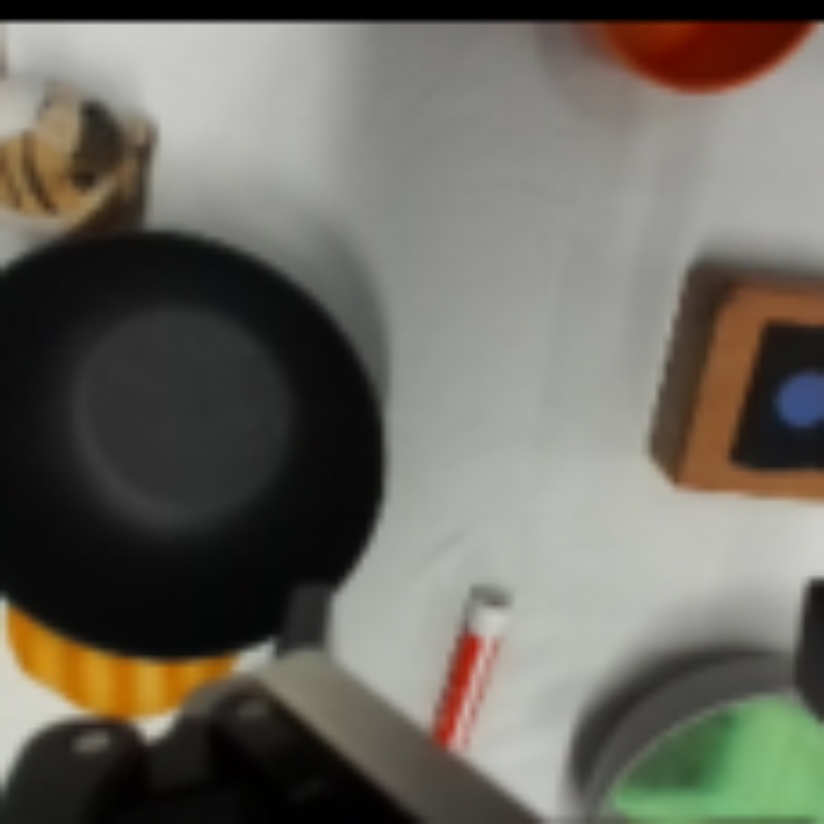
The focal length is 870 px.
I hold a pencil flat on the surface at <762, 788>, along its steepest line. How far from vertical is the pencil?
87 deg
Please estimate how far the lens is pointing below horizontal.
74 deg
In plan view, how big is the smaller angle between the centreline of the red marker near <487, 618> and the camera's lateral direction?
79 deg
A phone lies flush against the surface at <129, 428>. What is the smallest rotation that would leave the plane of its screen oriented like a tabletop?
2 deg
